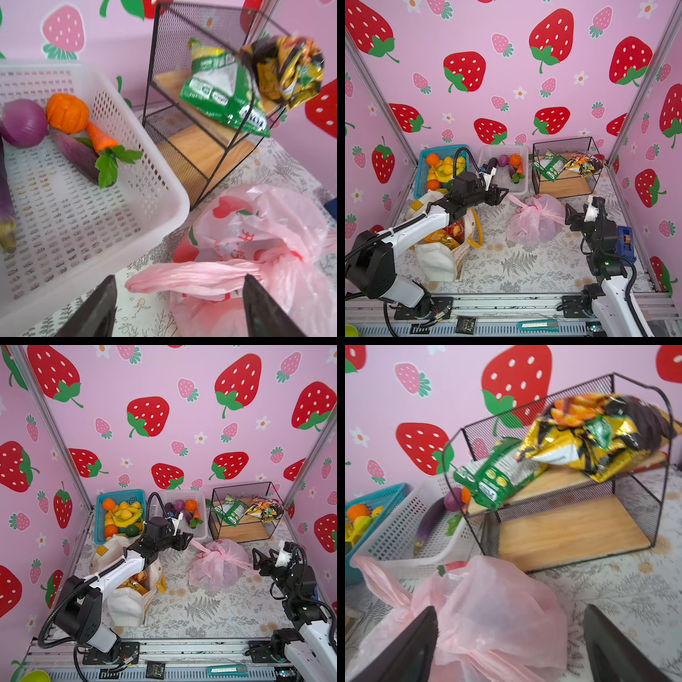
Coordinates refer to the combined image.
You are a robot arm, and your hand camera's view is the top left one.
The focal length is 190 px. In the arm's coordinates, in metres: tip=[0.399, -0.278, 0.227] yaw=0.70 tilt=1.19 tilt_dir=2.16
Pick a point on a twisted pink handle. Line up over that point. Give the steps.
Twisted pink handle: at (196, 274)
Going straight down, the gripper lands at: (137, 325)
Error right in the image ~ 0.037 m
Error up in the image ~ 0.027 m
Image right, in the arm's axes = (cos(yaw), sin(yaw)) = (cos(0.70), sin(0.70)) = (0.765, 0.644)
Image up, in the arm's axes = (-sin(yaw), cos(yaw)) = (-0.644, 0.765)
Move = error right * image right + error up * image up = 0.037 * (0.765, 0.644) + 0.027 * (-0.644, 0.765) = (0.011, 0.044) m
Goal = tip + move = (0.399, -0.278) + (0.011, 0.044) = (0.410, -0.234) m
Length of the move = sqrt(0.011**2 + 0.044**2) = 0.045 m
Lined up before the move (within 0.02 m)? 0.045 >= 0.02, so no
